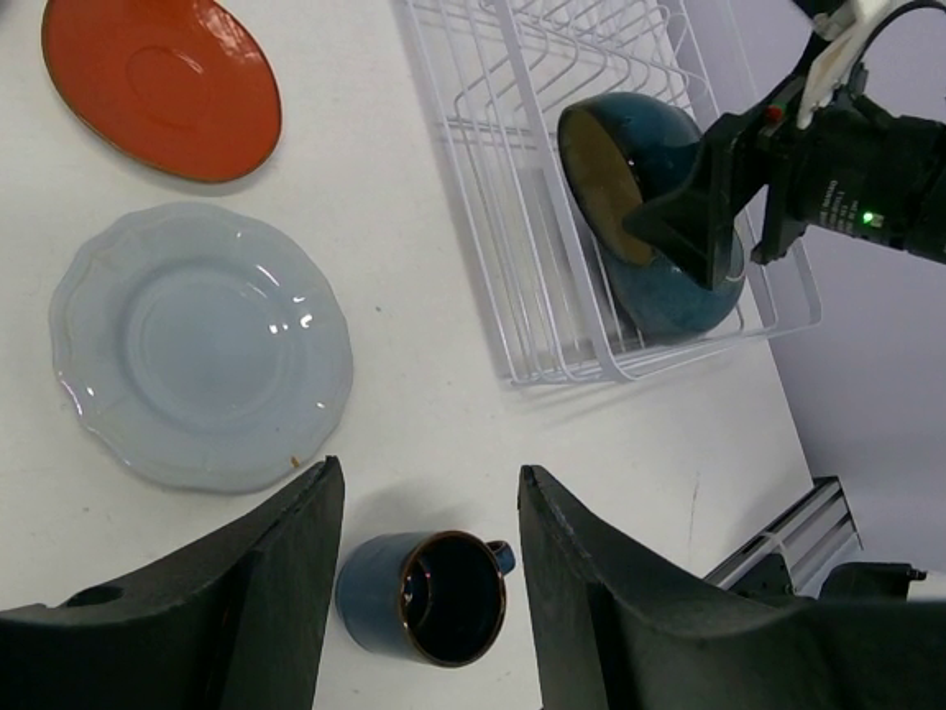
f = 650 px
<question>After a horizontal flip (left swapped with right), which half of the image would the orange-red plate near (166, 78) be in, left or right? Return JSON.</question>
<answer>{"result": "right"}</answer>
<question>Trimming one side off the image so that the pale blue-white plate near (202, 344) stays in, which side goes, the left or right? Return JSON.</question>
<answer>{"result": "right"}</answer>
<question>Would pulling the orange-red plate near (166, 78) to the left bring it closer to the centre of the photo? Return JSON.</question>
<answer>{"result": "no"}</answer>
